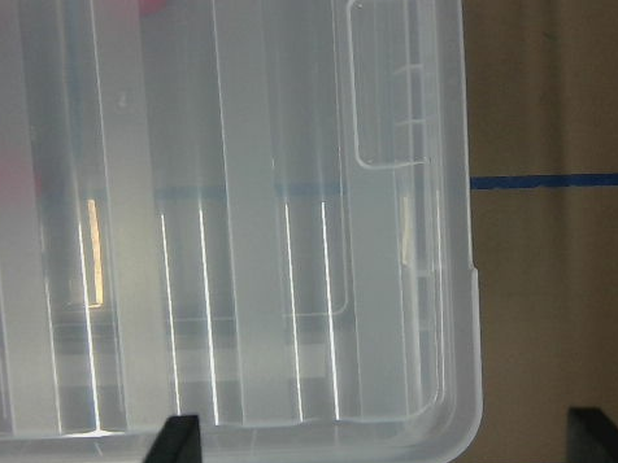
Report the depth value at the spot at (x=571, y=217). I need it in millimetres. 481 mm.
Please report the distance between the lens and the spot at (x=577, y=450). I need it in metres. 0.139 m.
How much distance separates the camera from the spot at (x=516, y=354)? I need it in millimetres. 497 mm.
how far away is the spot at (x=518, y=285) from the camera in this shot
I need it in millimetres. 490 mm.
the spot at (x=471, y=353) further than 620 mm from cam Nope.
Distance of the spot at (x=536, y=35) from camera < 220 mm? Nope.
